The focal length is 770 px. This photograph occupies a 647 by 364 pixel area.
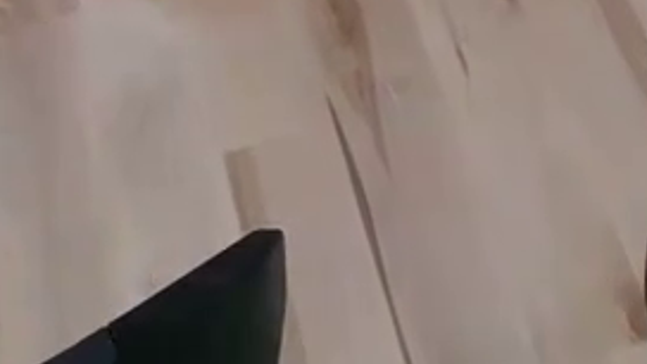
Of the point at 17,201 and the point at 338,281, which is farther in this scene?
the point at 17,201

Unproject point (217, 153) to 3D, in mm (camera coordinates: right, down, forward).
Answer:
(-39, -11, 299)

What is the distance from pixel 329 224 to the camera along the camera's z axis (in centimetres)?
28.5

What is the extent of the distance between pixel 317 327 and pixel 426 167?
71 millimetres

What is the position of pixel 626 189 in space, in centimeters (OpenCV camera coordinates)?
(11.4, 0.3, 27.9)

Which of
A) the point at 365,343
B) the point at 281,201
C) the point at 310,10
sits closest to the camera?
the point at 365,343

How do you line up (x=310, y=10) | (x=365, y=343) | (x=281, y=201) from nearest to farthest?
1. (x=365, y=343)
2. (x=281, y=201)
3. (x=310, y=10)

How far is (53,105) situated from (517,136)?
18.1 centimetres

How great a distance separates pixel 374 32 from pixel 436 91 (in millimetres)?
37

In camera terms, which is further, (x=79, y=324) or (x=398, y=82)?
(x=398, y=82)

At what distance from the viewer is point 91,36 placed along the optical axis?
0.32m

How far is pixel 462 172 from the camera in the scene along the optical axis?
28.7cm

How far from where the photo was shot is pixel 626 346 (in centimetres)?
26.0

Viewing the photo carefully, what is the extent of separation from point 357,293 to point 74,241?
4.12 inches

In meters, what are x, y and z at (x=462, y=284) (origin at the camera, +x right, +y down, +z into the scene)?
(0.050, 0.036, 0.273)

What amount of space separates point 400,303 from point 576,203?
75mm

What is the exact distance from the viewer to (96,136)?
0.31 meters

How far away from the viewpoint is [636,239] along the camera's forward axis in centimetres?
27.2

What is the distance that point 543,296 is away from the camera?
269 millimetres

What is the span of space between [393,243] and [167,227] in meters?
0.08

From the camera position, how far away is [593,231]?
275 mm

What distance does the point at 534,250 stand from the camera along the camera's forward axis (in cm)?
27.5
